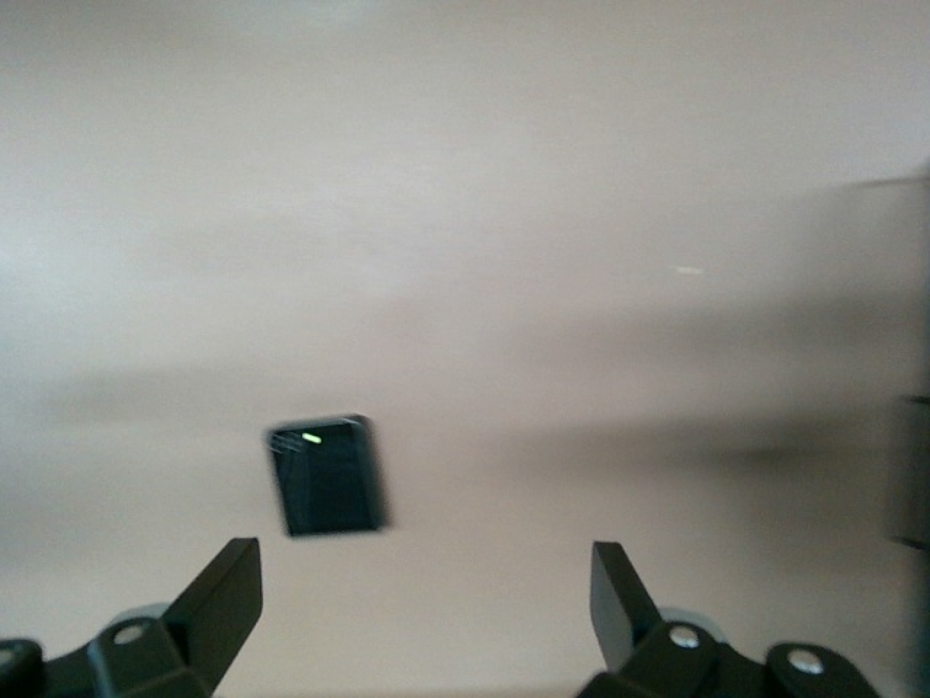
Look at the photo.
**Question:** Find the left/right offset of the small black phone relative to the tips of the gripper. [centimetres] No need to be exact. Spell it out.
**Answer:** left: nine centimetres

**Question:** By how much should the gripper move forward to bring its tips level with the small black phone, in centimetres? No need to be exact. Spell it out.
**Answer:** twenty-three centimetres

